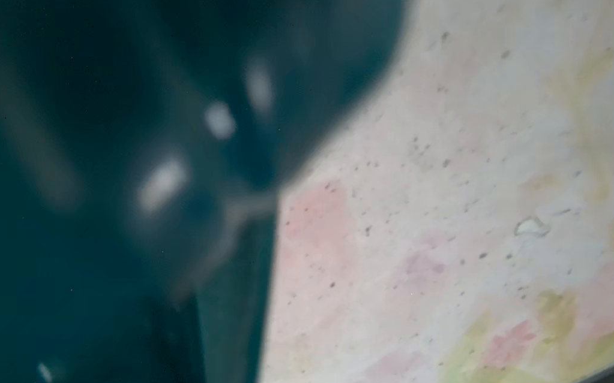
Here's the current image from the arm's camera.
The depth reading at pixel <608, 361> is 27 cm.
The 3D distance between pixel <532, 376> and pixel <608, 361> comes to 5 cm.
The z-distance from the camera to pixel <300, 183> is 12 cm.
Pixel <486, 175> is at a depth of 16 cm.
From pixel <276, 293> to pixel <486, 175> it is 8 cm.
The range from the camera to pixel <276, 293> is 14 cm.
